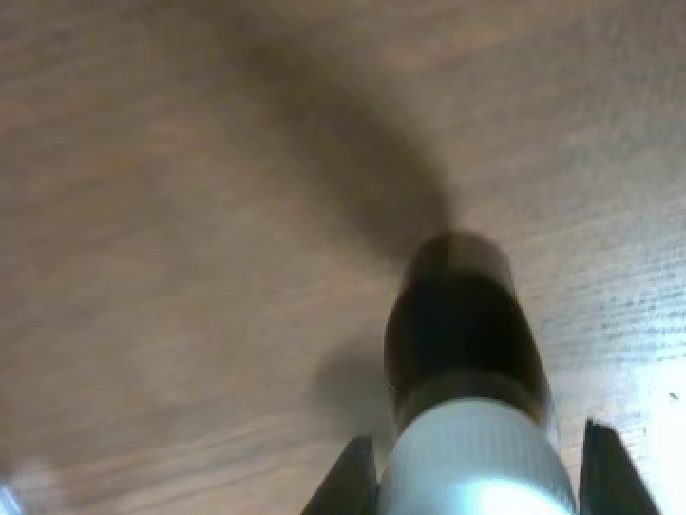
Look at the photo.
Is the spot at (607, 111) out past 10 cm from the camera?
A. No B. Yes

B

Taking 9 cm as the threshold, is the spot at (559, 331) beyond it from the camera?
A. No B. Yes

B

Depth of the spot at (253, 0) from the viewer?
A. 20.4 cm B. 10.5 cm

A

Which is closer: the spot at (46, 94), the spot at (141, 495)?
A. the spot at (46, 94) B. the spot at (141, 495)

A

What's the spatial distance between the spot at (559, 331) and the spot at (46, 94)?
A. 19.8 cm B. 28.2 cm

A

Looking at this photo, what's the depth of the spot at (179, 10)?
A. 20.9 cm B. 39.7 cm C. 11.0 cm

A

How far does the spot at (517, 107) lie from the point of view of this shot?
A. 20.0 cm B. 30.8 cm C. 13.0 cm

A

